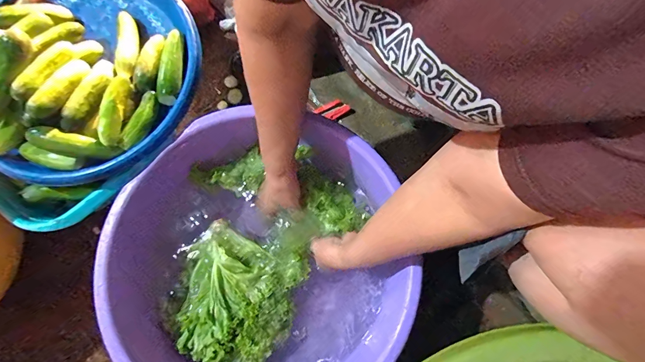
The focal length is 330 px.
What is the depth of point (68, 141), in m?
0.473
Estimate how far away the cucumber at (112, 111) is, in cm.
49.7
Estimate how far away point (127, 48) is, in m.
0.536
